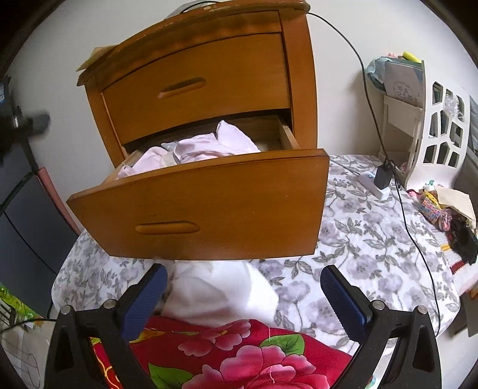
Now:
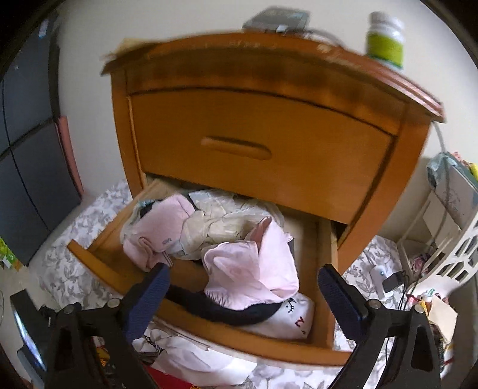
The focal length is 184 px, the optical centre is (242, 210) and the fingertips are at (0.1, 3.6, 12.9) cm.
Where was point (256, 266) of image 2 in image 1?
[220, 148]
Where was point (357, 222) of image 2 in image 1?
[293, 101]
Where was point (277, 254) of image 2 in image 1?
[234, 137]
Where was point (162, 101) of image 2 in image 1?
[126, 83]
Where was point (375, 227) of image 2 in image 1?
[309, 100]
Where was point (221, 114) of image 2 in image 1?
[165, 72]
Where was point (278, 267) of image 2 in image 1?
[238, 145]
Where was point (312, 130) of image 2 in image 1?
[225, 54]
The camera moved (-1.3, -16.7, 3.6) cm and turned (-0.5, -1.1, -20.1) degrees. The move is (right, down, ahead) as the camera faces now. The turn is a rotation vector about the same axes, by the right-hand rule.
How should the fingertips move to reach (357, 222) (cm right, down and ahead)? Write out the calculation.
In image 1: (293, 101)
Lens distortion: too large to triangulate
Depth by eye ≈ 22.9 cm
Right of the camera ≈ 16.8 cm
Down from the camera ≈ 1.7 cm
Offset = (right, down, depth) − fingertips = (16.8, 1.7, 22.9) − (0.1, 3.6, 12.9) = (16.7, -1.9, 10.0) cm
Is that point where the fingertips would close? no
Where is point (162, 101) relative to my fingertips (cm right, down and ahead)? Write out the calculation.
In image 1: (126, 83)
Lens distortion: too large to triangulate
Depth by eye ≈ 21.0 cm
Right of the camera ≈ -11.3 cm
Down from the camera ≈ -15.6 cm
Offset = (right, down, depth) − fingertips = (-11.3, -15.6, 21.0) − (0.1, 3.6, 12.9) = (-11.4, -19.2, 8.1) cm
Is that point where the fingertips would close? no
